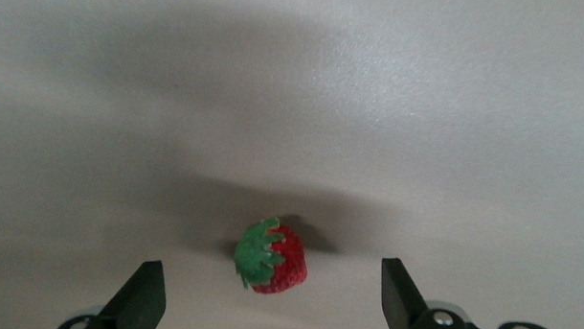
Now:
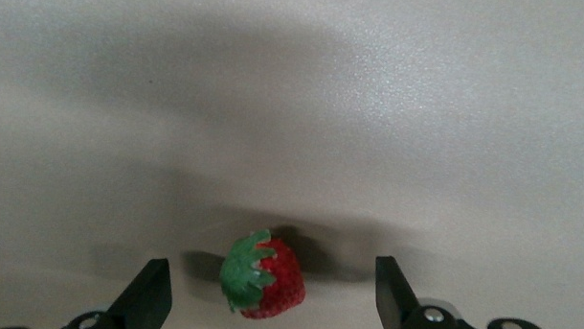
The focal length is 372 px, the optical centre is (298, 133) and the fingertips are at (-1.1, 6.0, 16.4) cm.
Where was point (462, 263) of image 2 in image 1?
[452, 248]
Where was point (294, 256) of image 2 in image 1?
[299, 240]
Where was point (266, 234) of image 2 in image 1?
[275, 221]
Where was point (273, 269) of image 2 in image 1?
[282, 251]
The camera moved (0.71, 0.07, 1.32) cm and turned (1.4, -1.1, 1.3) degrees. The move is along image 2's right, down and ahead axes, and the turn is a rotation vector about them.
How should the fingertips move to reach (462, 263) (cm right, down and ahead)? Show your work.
Match in image 1: (452, 248)
Lens distortion: small
Corrected for the turn = (452, 248) rotated by (-1.4, 1.1, -1.3) degrees = (464, 255)
Disparity in y = 255 - 263 = -8 px, too small to triangulate
Depth ~ 16.1 cm
Right of the camera = (x - centre x) * depth / focal length = (462 - 298) * 16.1 / 372 = 7.1 cm
Down from the camera = (y - centre y) * depth / focal length = (263 - 133) * 16.1 / 372 = 5.6 cm
From the fingertips = (right, down, depth) - fingertips = (7.1, 5.6, 16.1) - (-1.1, 6.0, 16.4) = (8.2, -0.4, -0.3) cm
Between the fingers? no
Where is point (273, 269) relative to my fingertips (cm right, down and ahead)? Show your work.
Match in image 1: (282, 251)
Lens distortion: small
Corrected for the turn = (282, 251) rotated by (-1.4, 1.1, -1.3) degrees = (292, 261)
Disparity in x = 292 - 273 = 19 px
Pixels from centre = 292 - 298 = -6 px
Depth = (focal length * move right - pixels from centre * move ahead) / disparity = (372 * 0.71 - (-6) * 1.32) / 19 = (264.12 - (-7.92)) / 19 = 272.04 / 19 = 14.3 cm
Right of the camera = (x - centre x) * depth / focal length = (273 - 298) * 14.3 / 372 = -1.0 cm
Down from the camera = (y - centre y) * depth / focal length = (269 - 133) * 14.3 / 372 = 5.2 cm
From the fingertips = (right, down, depth) - fingertips = (-1.0, 5.2, 14.3) - (-1.1, 6.0, 16.4) = (0.1, -0.8, -2.1) cm
Between the fingers? yes
